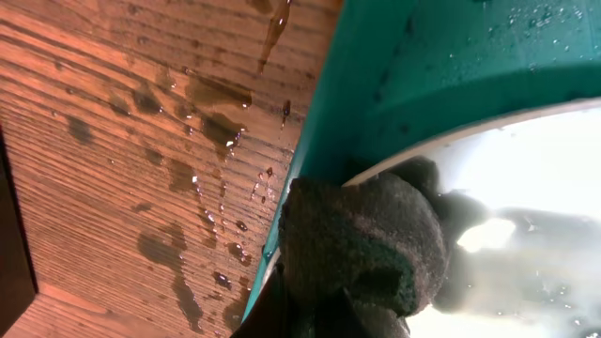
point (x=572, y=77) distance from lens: 2.7 inches.
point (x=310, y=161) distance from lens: 3.8 inches.
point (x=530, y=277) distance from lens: 3.7 inches.
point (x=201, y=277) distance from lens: 5.7 inches.
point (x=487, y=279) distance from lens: 3.9 inches.
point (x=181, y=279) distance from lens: 5.9 inches.
